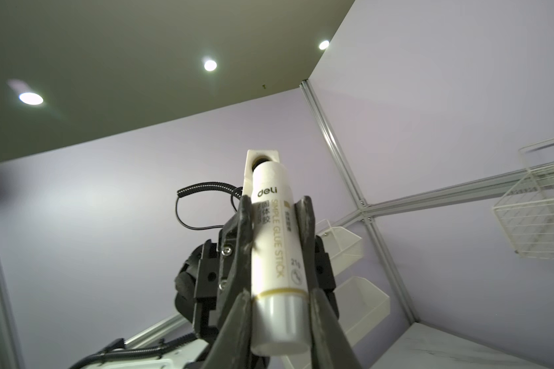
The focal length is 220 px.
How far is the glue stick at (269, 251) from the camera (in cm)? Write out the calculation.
Actual size: about 2.3 cm
Endpoints: (251, 253), (302, 250)
Size in the image = sqrt((302 - 251)^2 + (253 - 250)^2) = 51 px
Distance from the camera = focal length * actual size / size in the image = 220 * 2.3 / 51 = 9.9 cm
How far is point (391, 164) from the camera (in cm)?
70.2
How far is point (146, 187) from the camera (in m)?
0.693
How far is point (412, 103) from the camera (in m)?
0.583
